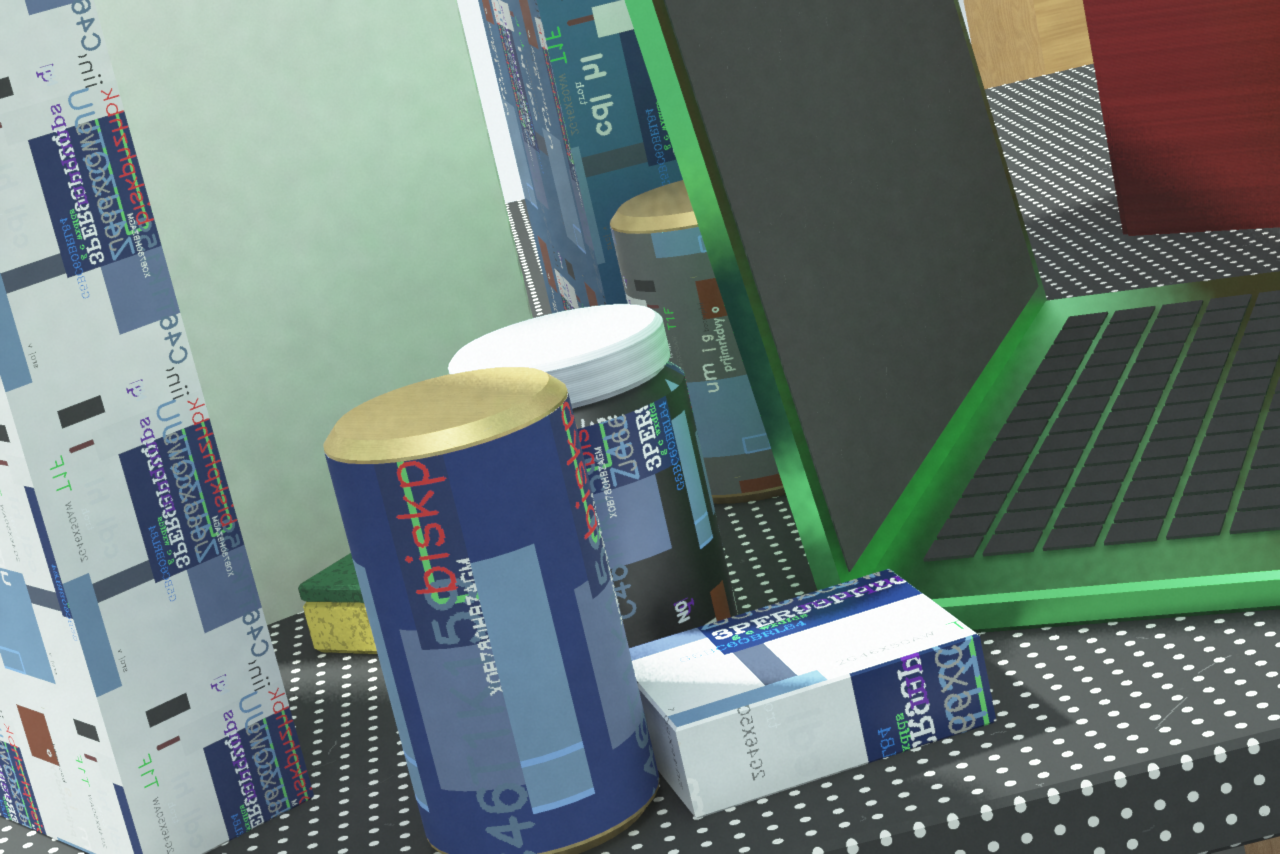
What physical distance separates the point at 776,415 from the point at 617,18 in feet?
0.919

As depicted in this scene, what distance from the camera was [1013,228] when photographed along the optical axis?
104.8 centimetres

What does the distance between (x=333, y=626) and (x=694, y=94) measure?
23.9 centimetres

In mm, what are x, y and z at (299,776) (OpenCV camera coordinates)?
(-100, 103, 757)

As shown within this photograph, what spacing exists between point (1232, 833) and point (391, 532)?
0.759 feet

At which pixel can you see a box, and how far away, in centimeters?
(808, 690), 68.8 centimeters

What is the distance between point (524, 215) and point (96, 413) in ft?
2.926

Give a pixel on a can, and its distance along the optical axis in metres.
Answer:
(494,612), 0.660 metres

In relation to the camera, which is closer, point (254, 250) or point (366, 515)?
point (366, 515)

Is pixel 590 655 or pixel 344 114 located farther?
pixel 344 114

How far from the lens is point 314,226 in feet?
3.004

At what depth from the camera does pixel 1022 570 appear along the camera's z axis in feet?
2.555

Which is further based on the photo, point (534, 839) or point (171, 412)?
point (171, 412)

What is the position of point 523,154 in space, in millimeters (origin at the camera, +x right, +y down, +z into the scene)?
(-52, -123, 1157)

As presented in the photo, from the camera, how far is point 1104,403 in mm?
917

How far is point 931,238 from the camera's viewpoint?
93.9cm

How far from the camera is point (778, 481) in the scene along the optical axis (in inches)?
36.77

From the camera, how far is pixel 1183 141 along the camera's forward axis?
1166 mm

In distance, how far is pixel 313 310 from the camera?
920 millimetres
